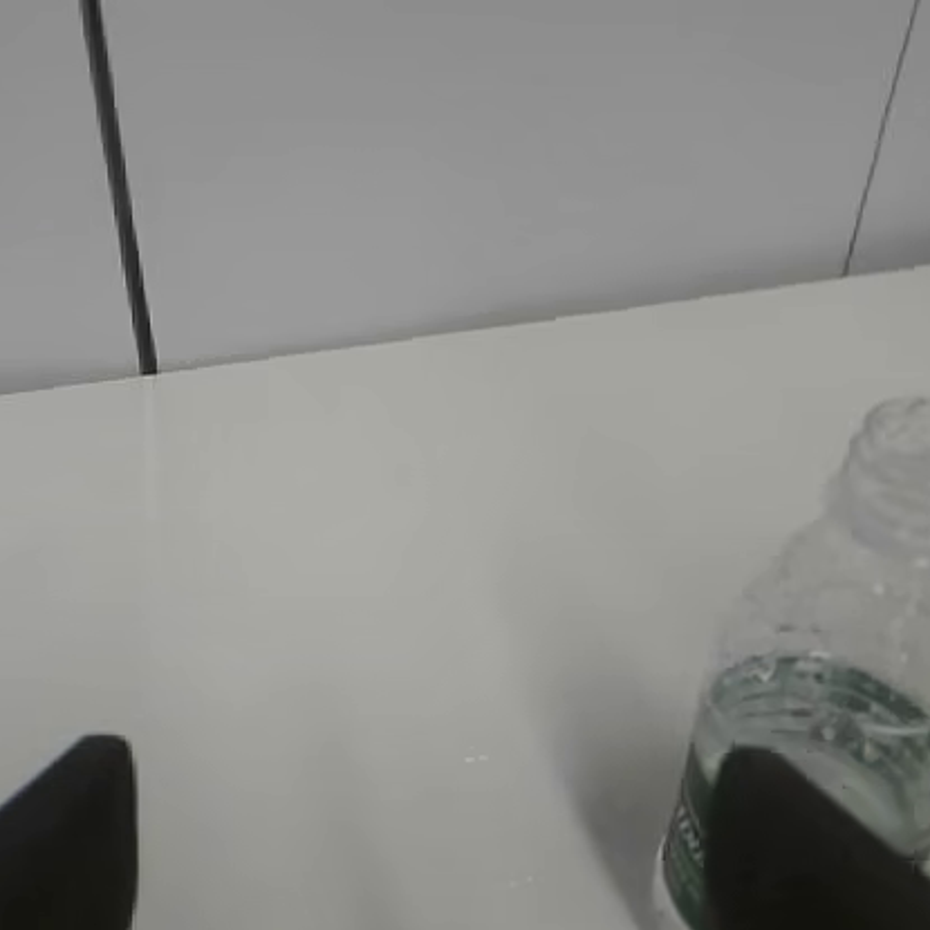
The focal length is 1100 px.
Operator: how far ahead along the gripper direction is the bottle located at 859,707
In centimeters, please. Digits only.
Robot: 9.1
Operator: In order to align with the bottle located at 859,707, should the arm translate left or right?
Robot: right
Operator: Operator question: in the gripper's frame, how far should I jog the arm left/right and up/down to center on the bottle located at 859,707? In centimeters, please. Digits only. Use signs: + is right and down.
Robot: 8.6, 4.4
